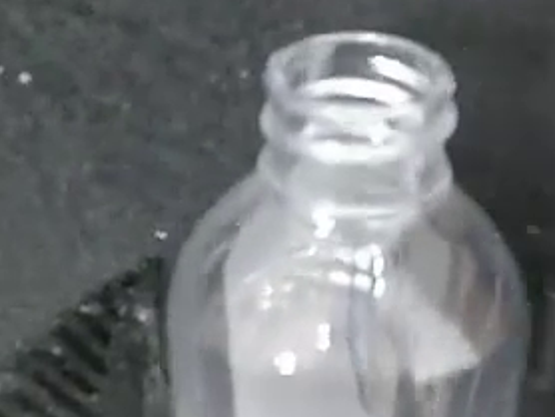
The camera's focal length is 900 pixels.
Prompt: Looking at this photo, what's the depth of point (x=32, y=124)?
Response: 11.7 centimeters

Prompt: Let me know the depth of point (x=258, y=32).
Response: 10.8 centimeters

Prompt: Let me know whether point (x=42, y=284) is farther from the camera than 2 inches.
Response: yes

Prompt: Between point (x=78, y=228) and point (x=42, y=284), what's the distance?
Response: 1.2 centimeters

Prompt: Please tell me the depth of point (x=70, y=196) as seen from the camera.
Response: 12.3 centimeters

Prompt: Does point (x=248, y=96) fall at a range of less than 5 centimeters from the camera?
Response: no

